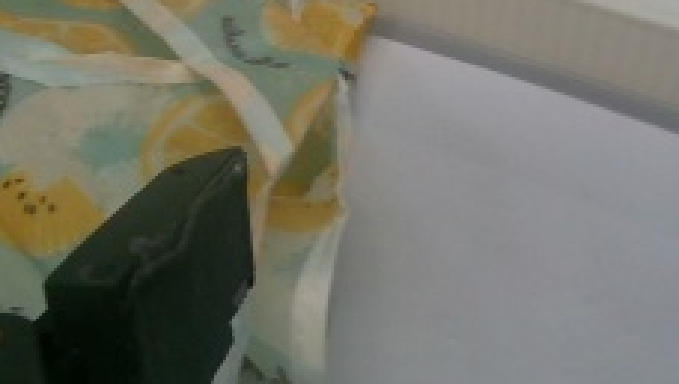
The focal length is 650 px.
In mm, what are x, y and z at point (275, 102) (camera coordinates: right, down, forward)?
(-15, -22, 158)

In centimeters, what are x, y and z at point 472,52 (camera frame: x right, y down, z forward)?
(5.5, -5.8, 26.2)

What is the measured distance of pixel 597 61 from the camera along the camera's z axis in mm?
231

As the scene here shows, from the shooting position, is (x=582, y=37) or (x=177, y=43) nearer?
(x=177, y=43)

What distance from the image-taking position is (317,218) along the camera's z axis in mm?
157

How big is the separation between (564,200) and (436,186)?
0.045 m

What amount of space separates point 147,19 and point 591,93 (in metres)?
0.161

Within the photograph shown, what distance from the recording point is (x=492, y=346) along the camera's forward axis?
19.1 cm

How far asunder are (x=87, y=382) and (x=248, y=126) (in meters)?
0.088

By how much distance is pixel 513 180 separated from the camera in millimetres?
224

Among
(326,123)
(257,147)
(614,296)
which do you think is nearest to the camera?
(257,147)

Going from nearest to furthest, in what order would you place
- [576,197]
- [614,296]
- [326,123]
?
[326,123] → [614,296] → [576,197]

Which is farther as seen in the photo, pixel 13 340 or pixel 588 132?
pixel 588 132

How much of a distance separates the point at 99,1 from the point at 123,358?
17.0cm

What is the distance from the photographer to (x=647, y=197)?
21.1 cm

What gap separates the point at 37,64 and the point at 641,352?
0.179 m

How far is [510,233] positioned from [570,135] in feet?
0.162

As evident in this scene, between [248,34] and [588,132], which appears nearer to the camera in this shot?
[248,34]

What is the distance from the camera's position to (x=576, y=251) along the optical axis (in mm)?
204

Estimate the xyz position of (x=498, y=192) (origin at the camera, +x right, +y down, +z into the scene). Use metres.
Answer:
(0.056, 0.000, 0.222)

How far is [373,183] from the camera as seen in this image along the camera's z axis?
23.1cm

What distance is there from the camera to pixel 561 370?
7.21 inches

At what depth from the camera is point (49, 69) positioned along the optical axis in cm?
16.6
